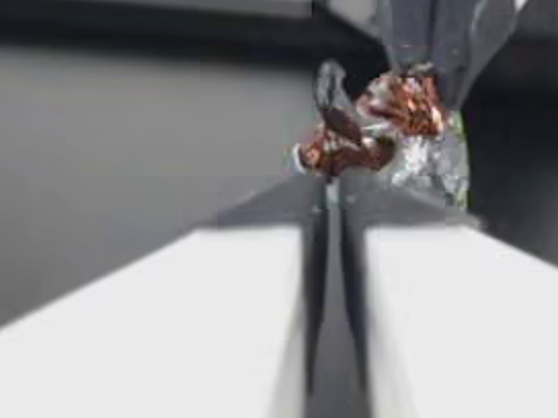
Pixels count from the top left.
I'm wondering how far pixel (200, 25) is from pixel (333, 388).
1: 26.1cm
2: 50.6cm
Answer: 1
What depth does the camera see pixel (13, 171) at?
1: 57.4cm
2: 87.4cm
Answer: 1
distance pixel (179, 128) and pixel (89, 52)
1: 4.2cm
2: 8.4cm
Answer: 2
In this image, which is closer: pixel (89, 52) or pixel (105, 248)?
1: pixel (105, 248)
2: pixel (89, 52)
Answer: 1
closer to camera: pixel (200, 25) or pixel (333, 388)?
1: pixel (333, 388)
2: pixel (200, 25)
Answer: 1
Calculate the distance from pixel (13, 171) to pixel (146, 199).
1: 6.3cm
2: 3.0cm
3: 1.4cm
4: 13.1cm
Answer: 1
